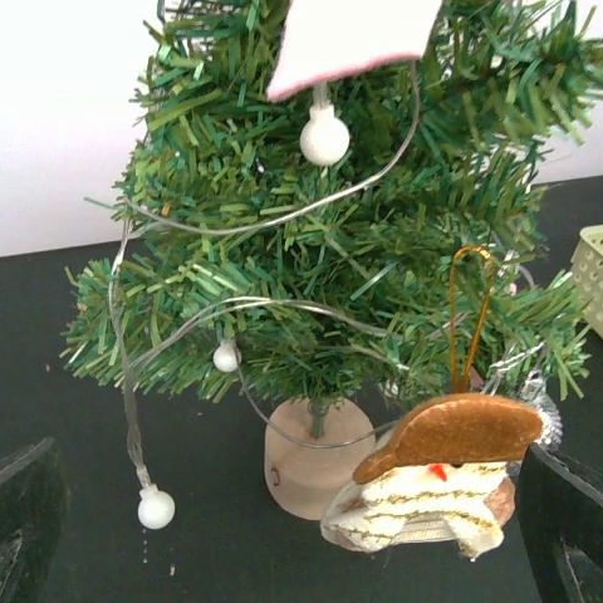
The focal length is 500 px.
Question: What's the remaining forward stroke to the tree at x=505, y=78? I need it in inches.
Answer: 3.0 inches.

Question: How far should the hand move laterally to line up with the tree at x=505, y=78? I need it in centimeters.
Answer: Right 5.7 centimeters.

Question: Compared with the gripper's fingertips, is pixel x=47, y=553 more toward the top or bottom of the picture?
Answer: Bottom.

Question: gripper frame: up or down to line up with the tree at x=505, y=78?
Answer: Up.

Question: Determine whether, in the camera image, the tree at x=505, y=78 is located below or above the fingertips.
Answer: Above.

